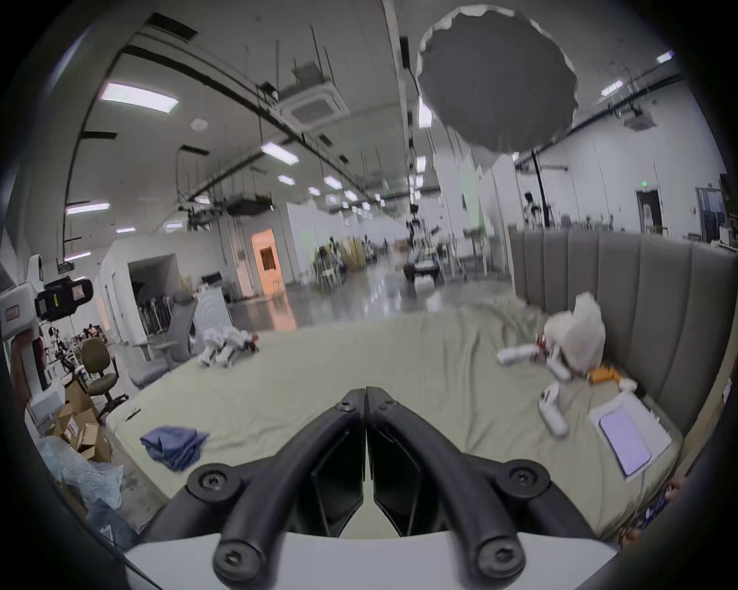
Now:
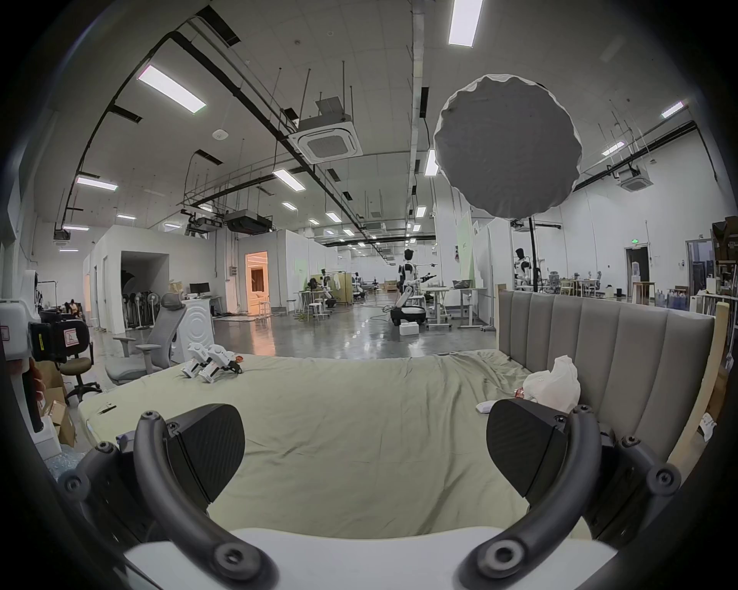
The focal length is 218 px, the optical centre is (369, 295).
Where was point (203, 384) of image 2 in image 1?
[222, 369]
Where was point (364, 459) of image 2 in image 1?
hidden
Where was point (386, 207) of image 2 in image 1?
[385, 165]
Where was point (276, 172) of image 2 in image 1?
[265, 148]
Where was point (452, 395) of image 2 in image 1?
[470, 345]
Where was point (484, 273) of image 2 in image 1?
[494, 219]
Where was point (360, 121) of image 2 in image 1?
[341, 80]
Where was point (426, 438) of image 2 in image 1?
[445, 394]
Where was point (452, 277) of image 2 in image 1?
[462, 226]
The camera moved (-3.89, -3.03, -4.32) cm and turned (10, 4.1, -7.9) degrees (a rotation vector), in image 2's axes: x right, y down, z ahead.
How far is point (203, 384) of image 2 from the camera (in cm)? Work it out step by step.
Match in image 1: (222, 369)
Lens distortion: too large to triangulate
Estimated depth ~ 81.2 cm
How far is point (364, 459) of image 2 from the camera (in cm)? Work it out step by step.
Match in image 1: hidden, so can't triangulate
Estimated depth ~ 44.8 cm
